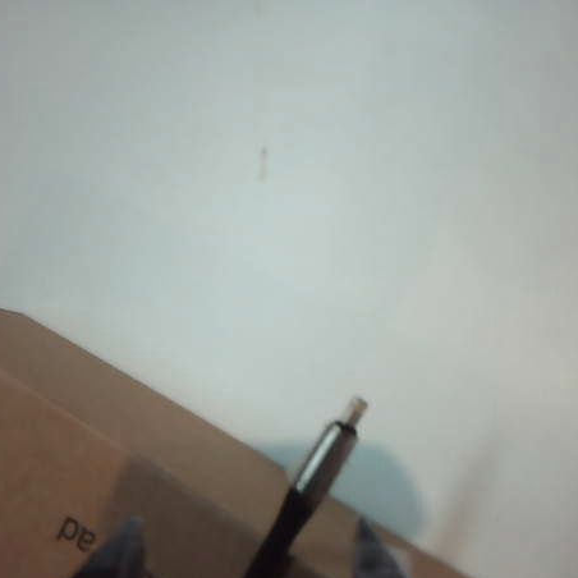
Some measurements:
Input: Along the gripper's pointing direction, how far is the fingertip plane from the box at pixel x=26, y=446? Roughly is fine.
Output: 5cm
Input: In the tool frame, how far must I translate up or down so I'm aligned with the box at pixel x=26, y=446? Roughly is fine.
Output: 3cm down
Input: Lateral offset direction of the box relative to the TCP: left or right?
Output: left
